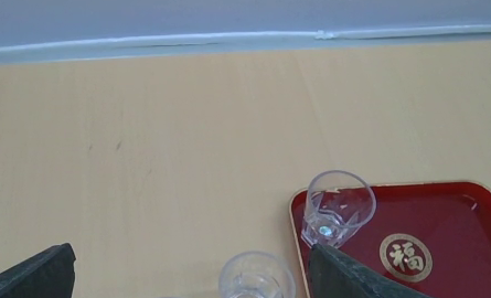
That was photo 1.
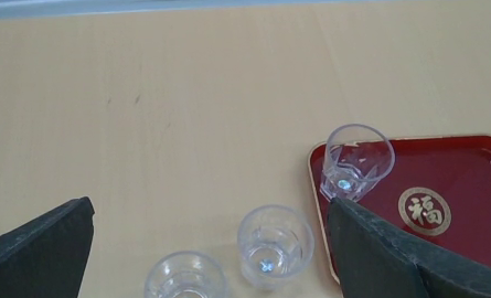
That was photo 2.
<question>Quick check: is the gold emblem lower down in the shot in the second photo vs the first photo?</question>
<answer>no</answer>
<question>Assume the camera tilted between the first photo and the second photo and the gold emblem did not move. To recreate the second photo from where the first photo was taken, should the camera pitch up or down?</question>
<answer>down</answer>
